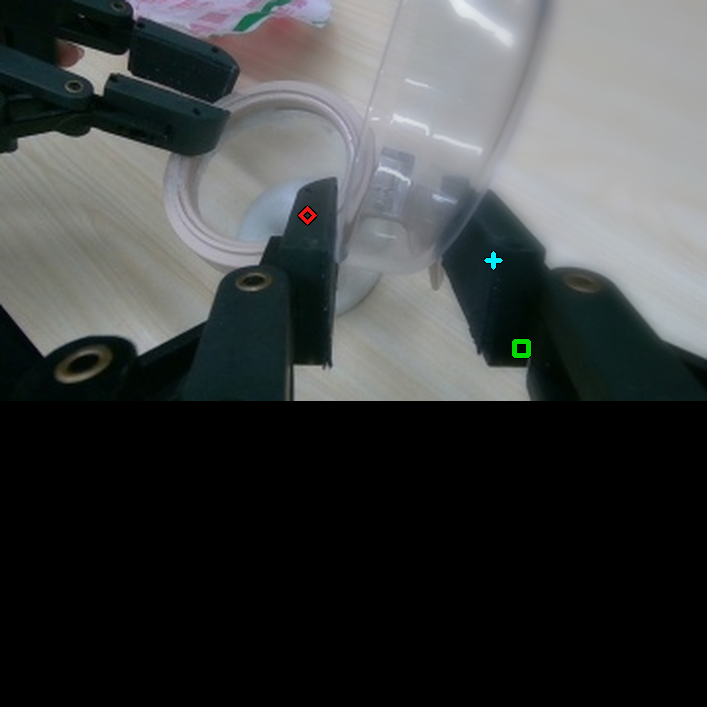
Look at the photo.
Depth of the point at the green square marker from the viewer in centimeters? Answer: 7.8cm.
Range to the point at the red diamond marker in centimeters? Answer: 8.5cm.
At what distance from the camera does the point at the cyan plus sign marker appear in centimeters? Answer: 7.4cm.
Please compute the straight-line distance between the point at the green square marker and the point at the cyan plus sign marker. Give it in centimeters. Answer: 1.8cm.
